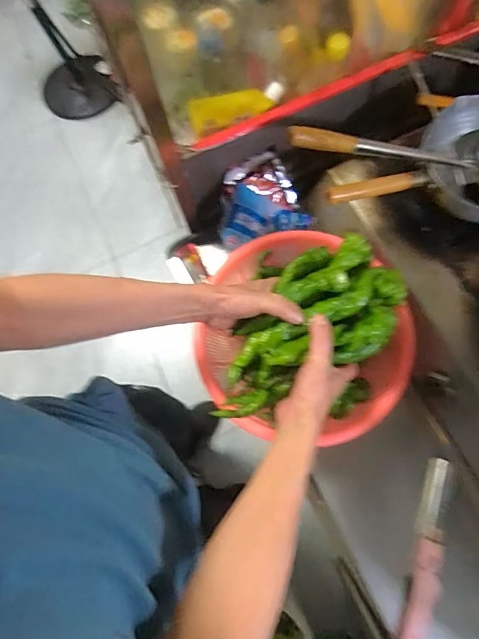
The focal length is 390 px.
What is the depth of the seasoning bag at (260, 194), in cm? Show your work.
Edges: (219, 234), (298, 194)
True size: about 16.3 cm
Apparent size = sqrt((298 - 219)^2 + (234 - 194)^2) = 89 px
Distance from the camera = focal length * true size / apparent size = 390 * 16.3 / 89 = 71.4 cm
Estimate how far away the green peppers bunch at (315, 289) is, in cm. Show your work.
Edges: (234, 329), (395, 328)
True size: about 20.9 cm
Apparent size = sqrt((395 - 234)^2 + (329 - 328)^2) = 161 px
Distance from the camera = focal length * true size / apparent size = 390 * 20.9 / 161 = 50.6 cm
